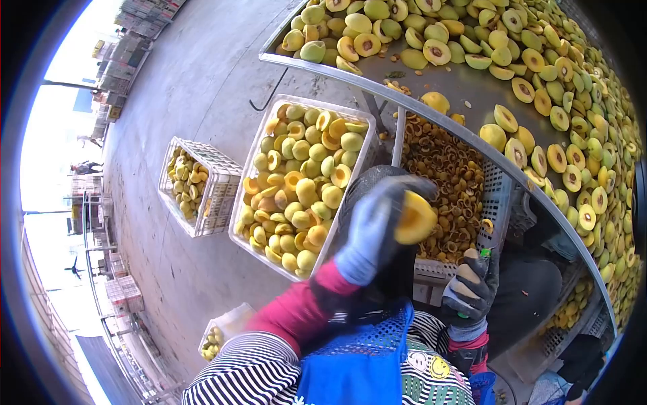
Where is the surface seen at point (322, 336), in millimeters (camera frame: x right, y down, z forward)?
(-16, 206, 288)

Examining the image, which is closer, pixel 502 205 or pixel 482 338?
pixel 482 338

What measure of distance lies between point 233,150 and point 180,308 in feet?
4.884

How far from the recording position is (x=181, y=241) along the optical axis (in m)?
1.216

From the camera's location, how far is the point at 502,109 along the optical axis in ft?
0.876

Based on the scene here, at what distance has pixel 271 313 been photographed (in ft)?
0.899

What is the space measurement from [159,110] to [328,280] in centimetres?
233.2

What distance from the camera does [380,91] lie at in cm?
31.6

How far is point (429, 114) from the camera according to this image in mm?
293

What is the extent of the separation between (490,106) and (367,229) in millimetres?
383

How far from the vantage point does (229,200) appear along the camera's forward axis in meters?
0.875

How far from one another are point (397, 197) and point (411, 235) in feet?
0.183

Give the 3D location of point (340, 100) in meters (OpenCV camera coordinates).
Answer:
(0.033, -0.456, 0.792)

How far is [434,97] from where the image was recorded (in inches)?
12.20

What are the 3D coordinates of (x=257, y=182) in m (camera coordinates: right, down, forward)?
(-0.249, -0.083, 0.648)

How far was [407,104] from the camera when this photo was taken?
30.2 cm

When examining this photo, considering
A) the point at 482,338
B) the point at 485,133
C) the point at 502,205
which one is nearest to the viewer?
the point at 482,338

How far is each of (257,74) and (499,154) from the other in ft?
3.873

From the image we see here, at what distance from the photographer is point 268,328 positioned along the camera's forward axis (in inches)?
10.67

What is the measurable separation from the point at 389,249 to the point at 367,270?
38 millimetres

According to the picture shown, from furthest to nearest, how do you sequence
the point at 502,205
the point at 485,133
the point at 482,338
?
the point at 502,205 > the point at 485,133 > the point at 482,338
